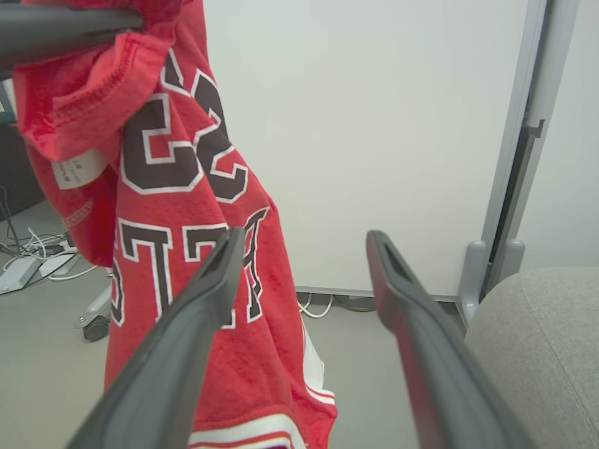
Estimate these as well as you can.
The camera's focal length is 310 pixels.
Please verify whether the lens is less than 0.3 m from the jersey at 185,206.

yes

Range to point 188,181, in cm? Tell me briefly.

Along the camera's viewing axis, point 188,181 is 13.6 cm out.

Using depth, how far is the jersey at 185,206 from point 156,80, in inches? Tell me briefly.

Point 156,80 lies at a distance from the jersey at 185,206 of about 2.1 in.

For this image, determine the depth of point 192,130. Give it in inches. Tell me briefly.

The depth of point 192,130 is 5.8 in.

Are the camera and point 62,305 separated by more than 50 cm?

yes

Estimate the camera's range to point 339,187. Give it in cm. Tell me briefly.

Point 339,187 lies at roughly 67.1 cm from the camera.

